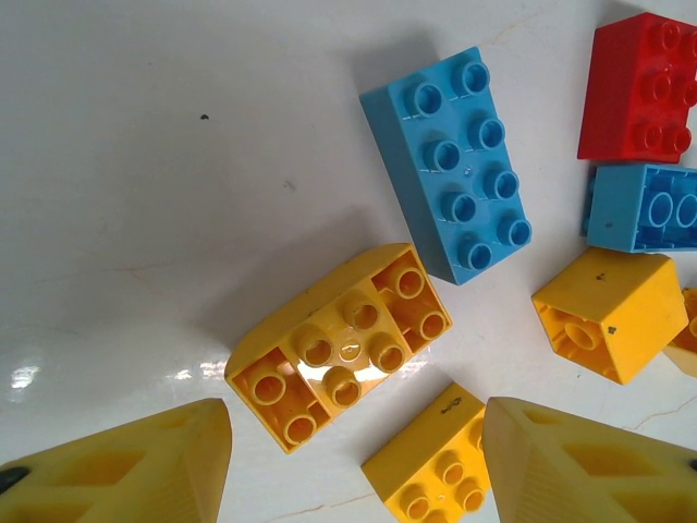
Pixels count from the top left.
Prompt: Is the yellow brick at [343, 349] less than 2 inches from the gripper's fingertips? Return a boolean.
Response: true

